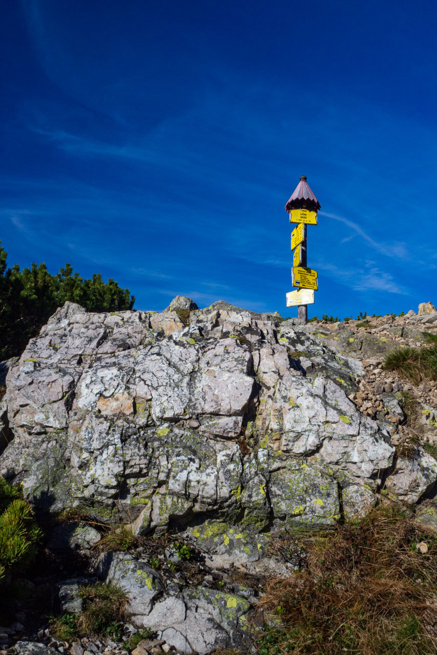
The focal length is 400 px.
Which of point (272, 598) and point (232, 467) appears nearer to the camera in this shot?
point (272, 598)

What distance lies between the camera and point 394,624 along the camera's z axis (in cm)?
557

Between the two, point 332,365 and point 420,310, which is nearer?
point 332,365

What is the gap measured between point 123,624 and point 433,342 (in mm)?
9347

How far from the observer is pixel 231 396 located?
7703 millimetres

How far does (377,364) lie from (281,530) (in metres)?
4.71

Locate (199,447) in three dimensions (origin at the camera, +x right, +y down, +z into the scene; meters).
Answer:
(-0.35, 2.23, 7.43)

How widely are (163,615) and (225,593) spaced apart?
965 millimetres

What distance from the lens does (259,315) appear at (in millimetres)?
11898

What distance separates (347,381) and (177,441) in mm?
3763

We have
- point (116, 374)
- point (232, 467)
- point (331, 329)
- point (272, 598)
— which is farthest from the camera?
point (331, 329)

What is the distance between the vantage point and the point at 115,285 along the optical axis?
69.8 ft

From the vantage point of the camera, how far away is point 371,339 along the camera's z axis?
35.3 ft

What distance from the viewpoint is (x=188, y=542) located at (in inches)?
279

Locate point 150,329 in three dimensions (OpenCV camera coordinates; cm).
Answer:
(-169, 4, 999)

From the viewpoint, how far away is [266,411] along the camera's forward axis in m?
7.80

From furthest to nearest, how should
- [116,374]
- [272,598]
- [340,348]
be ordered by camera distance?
[340,348], [116,374], [272,598]

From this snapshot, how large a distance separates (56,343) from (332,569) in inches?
293

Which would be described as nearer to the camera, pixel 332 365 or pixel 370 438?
pixel 370 438

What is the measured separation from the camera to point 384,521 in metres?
6.71

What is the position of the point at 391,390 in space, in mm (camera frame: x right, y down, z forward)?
(3818, 1388, 8859)

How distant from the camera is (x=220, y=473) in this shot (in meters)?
7.14

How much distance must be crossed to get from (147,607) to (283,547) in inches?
94.9
